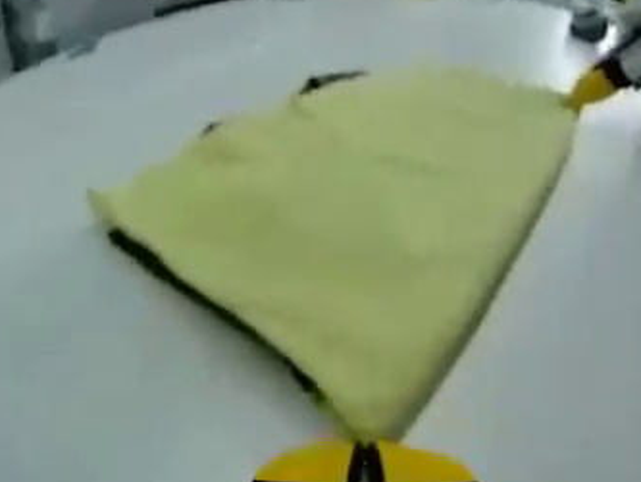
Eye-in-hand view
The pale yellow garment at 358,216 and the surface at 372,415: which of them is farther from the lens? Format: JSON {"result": "pale yellow garment at 358,216"}
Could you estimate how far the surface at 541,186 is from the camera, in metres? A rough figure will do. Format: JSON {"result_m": 0.25}
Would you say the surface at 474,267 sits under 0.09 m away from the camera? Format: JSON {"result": false}
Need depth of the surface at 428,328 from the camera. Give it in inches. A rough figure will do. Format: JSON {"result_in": 6}
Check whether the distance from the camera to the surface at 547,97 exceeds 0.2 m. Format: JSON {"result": true}
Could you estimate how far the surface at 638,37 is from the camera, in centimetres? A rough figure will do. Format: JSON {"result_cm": 27}
